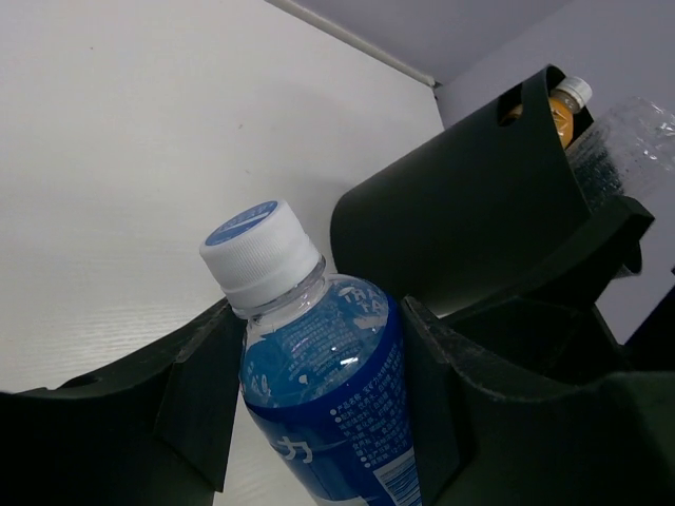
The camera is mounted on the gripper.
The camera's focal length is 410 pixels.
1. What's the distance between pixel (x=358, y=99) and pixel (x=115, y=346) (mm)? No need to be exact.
460 mm
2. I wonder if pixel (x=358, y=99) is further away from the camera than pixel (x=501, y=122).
yep
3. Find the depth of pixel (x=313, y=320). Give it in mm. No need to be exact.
121 mm
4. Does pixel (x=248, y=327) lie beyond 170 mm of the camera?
nope
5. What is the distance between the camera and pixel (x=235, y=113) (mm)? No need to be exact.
418 mm
